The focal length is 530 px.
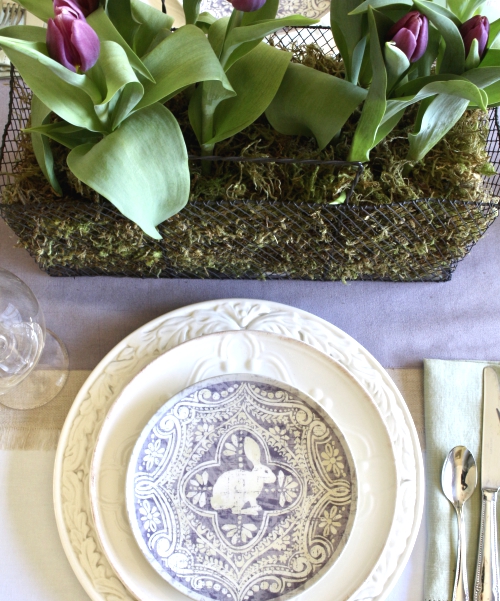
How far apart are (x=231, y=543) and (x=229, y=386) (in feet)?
0.42

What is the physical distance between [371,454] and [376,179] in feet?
0.76

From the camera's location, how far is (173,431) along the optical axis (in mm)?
457

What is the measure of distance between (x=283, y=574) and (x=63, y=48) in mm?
404

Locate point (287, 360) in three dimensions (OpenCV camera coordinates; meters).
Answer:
(0.03, 0.05, 0.47)

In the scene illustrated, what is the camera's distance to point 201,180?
1.37 ft

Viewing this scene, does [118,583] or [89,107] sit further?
[118,583]

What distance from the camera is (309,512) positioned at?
45cm

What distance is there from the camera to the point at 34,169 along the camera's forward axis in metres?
0.43

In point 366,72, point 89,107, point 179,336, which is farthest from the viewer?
point 179,336

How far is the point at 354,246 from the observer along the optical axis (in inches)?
18.3

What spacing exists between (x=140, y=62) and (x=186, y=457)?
12.2 inches

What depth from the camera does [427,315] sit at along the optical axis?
1.82 feet

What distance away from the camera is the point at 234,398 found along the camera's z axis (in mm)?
465

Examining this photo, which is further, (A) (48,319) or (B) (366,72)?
(A) (48,319)

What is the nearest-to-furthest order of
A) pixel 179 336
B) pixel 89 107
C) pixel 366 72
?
pixel 89 107 → pixel 366 72 → pixel 179 336

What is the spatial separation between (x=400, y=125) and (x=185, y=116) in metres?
0.17

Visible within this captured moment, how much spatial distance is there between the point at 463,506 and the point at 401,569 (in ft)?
0.28

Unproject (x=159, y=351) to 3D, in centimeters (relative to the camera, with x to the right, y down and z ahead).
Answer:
(-8, 5, 49)

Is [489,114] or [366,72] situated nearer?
[366,72]

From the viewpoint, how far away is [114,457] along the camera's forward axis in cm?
45

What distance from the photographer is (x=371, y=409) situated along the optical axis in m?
0.46

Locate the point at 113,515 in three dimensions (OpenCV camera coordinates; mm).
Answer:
(-112, 177, 439)
